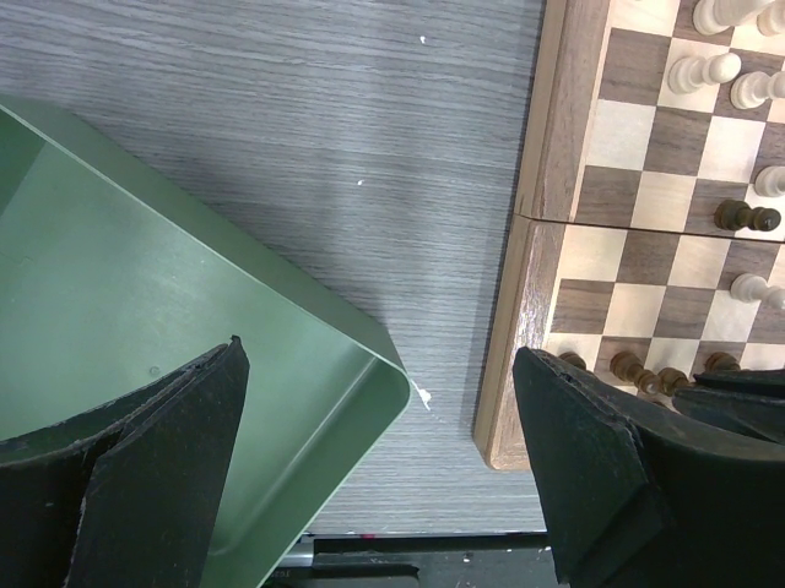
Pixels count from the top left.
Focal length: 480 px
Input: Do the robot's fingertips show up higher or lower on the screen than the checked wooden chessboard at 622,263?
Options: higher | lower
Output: lower
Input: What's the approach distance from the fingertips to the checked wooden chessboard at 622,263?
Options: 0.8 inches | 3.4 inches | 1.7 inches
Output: 3.4 inches
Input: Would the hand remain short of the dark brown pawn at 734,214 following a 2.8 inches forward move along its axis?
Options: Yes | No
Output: Yes
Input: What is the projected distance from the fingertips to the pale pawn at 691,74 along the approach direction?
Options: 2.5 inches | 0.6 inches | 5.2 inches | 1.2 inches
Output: 5.2 inches
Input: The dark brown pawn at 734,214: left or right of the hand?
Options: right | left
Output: right
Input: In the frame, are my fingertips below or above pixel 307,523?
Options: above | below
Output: above
